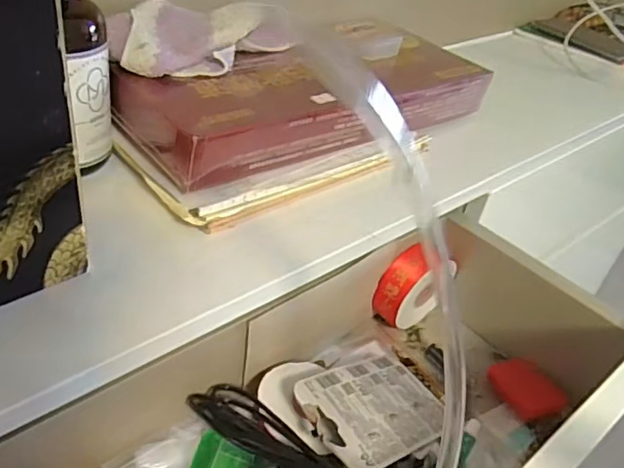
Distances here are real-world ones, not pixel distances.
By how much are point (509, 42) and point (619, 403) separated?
65.1 cm

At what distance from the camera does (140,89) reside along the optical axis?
0.418 m

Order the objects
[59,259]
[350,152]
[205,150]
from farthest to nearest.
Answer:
[350,152]
[205,150]
[59,259]

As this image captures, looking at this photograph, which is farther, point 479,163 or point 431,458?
point 479,163

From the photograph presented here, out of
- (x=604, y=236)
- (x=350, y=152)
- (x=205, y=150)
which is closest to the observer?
(x=205, y=150)

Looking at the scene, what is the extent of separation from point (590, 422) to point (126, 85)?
0.387 metres

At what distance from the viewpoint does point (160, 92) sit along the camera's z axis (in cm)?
41.9

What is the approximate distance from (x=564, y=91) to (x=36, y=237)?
80.8 cm

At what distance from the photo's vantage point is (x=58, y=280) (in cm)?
33.3

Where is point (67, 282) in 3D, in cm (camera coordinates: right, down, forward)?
(-15.4, 3.1, 33.8)

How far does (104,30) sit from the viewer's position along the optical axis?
38.7 cm

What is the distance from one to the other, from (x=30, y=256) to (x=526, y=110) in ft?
2.623

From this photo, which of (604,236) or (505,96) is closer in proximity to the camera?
(505,96)

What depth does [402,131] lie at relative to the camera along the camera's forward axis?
51.8cm

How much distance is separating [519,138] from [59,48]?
0.802 meters

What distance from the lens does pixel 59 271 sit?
0.330 meters

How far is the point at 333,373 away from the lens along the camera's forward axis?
42.8 cm

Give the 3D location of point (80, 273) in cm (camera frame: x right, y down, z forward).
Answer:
(-14.7, 2.5, 34.1)

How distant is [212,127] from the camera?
1.243 feet

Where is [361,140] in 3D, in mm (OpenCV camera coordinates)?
(43, -83, 495)

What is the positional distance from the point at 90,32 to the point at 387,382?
0.343 metres

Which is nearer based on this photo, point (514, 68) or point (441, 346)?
point (441, 346)

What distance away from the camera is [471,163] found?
0.943 meters
